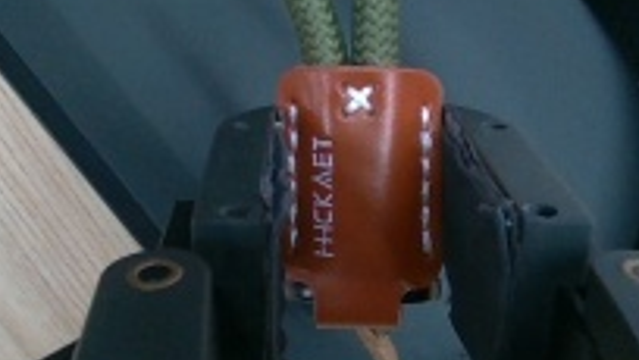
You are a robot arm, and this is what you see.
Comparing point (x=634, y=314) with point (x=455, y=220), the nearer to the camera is point (x=634, y=314).
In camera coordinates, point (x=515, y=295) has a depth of 77 mm.
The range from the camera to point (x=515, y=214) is 77 mm.
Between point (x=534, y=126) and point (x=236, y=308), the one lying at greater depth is point (x=534, y=126).
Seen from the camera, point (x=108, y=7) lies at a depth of 200 mm.
